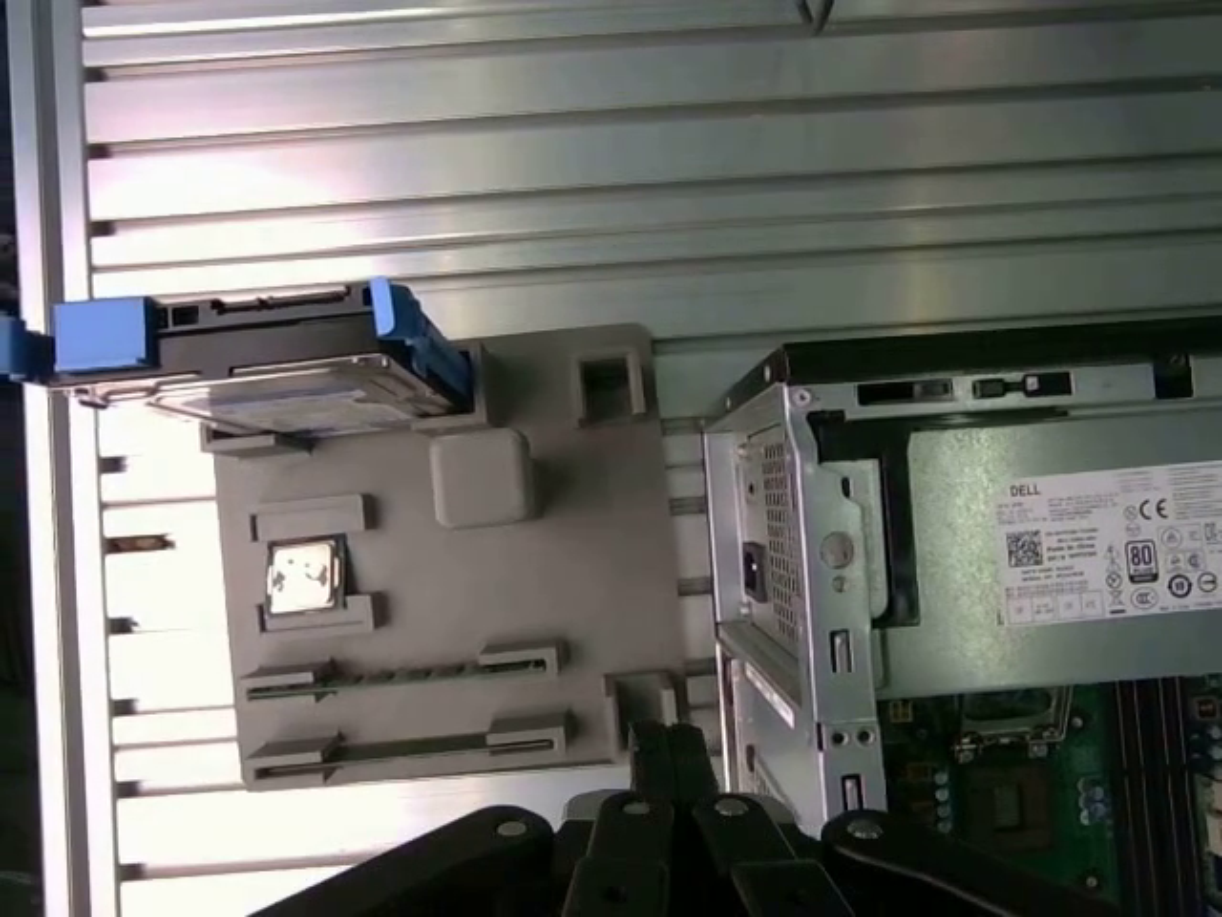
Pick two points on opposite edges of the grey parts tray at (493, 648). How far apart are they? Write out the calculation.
True size ~ 21.8 cm
Edges: (226, 579), (673, 538)
Size in pixels = sqrt((673 - 226)**2 + (579 - 538)**2) = 449 px
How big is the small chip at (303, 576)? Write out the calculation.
True size ~ 3.5 cm
Edges: (267, 580), (341, 573)
Size in pixels = sqrt((341 - 267)**2 + (580 - 573)**2) = 74 px
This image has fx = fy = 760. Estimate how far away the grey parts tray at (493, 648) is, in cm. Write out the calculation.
Depth = focal length * true size / size in pixels = 760 * 21.8 / 449 = 36.9 cm
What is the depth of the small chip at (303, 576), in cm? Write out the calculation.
Depth = focal length * true size / size in pixels = 760 * 3.5 / 74 = 35.9 cm
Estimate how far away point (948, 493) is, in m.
0.216
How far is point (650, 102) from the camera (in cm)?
38.4
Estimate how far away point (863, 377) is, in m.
0.208
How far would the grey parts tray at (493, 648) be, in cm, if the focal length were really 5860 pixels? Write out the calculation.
Depth = focal length * true size / size in pixels = 5860 * 21.8 / 449 = 284.5 cm
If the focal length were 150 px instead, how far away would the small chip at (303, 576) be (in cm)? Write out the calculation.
Depth = focal length * true size / size in pixels = 150 * 3.5 / 74 = 7.1 cm
